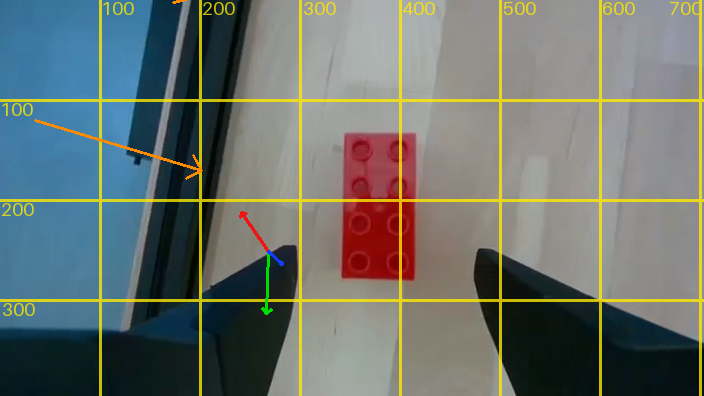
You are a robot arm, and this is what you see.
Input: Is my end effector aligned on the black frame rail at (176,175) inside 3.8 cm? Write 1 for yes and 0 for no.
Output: 0
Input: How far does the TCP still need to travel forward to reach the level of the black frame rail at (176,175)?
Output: 6.4 cm
